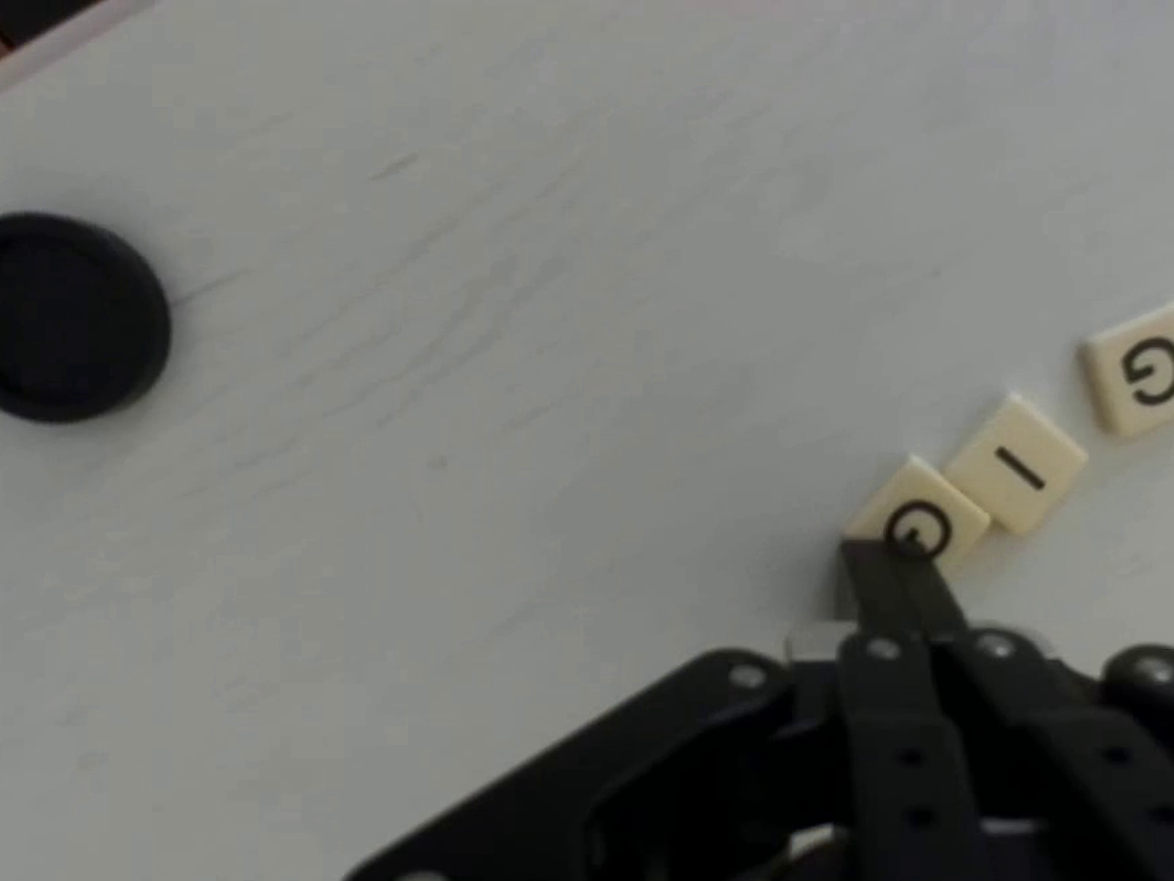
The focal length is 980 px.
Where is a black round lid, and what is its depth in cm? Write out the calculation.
Location: (51, 318)
Endpoints: (51, 214), (51, 422)
Apparent span = 422 - 214 = 208 px
Actual span ≈ 3.1 cm
Distance from the camera = focal length * actual span / apparent span = 980 * 3.1 / 208 = 14.6 cm
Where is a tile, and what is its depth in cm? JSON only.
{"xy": [915, 519], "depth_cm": 17.1}
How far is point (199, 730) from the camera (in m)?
0.169
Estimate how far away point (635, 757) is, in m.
0.104
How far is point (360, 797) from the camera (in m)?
0.174
